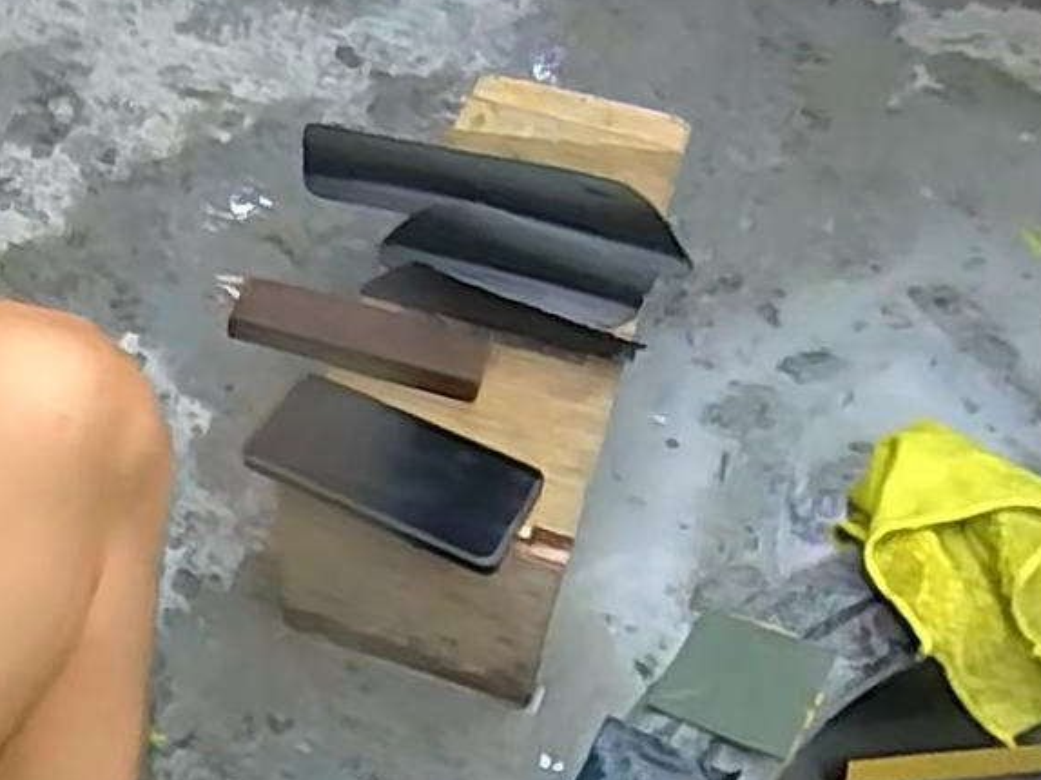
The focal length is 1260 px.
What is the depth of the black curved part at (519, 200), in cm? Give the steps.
Opposite edges: (303, 148), (678, 239)
Real span: about 27.7 cm
Span in the image = sqrt((678 - 303)^2 + (239 - 148)^2) = 386 px
Distance from the camera = focal length * real span / span in the image = 1260 * 27.7 / 386 = 90.4 cm
